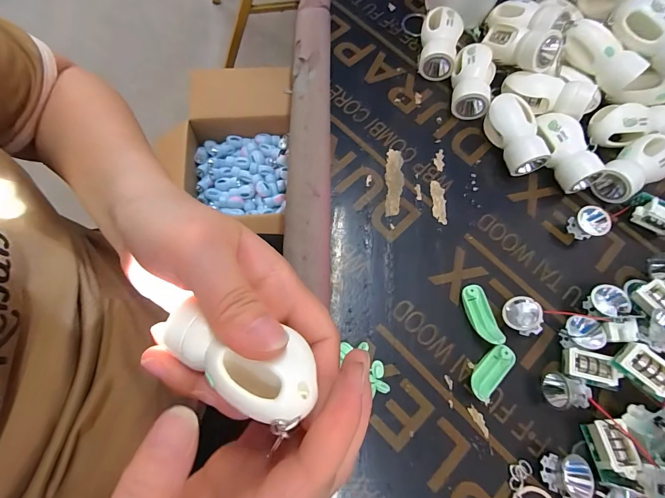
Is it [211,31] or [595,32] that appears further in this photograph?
[211,31]

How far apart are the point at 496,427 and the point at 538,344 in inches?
2.50

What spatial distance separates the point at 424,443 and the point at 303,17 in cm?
36.2

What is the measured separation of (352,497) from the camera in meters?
0.212

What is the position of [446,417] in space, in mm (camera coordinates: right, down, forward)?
(73, 107, 230)

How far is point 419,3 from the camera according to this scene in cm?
35.1

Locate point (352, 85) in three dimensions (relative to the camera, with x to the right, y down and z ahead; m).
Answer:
(0.017, -0.145, 0.312)

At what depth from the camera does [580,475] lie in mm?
208

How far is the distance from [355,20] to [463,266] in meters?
0.256

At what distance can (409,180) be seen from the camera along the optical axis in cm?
28.6

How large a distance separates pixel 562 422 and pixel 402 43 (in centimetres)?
33.3

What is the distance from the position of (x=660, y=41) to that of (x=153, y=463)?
0.402m

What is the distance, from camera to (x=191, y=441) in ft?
0.404

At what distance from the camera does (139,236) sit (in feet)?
0.450

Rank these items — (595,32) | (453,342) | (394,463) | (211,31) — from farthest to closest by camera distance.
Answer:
(211,31), (595,32), (453,342), (394,463)

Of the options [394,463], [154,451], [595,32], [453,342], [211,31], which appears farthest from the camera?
[211,31]

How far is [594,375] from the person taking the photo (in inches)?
9.00

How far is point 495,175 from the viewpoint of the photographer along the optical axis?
11.52 inches

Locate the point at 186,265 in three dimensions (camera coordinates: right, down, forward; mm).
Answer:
(-54, 6, 131)

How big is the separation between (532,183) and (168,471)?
305mm

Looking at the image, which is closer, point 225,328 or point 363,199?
point 225,328

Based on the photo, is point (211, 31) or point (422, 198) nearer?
point (422, 198)

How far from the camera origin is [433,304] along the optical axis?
254mm
